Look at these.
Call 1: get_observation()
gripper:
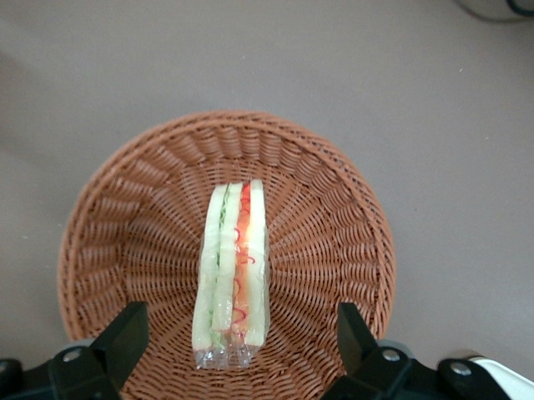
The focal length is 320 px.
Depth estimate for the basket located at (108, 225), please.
29.9 centimeters
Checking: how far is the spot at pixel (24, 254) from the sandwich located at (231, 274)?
23.6 centimeters
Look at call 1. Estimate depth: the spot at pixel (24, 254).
32.2 centimeters
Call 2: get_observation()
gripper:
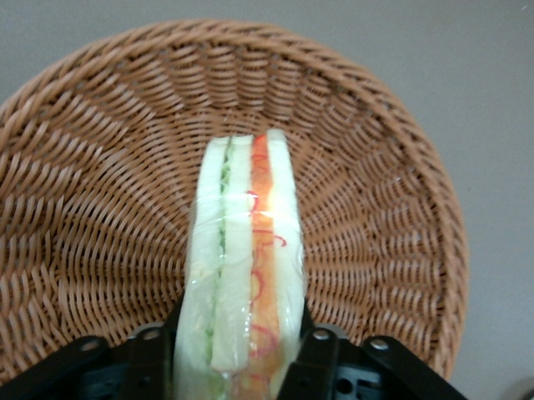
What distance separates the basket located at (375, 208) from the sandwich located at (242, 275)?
13.3 centimeters
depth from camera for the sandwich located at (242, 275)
12.6 centimeters
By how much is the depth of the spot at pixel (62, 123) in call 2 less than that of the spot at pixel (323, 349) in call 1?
13.5 centimeters
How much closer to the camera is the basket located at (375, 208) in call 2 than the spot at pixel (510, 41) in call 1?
12.6 centimeters
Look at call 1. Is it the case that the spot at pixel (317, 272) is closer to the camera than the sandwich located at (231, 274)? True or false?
false
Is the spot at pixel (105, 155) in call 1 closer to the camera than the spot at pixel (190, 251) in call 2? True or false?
false
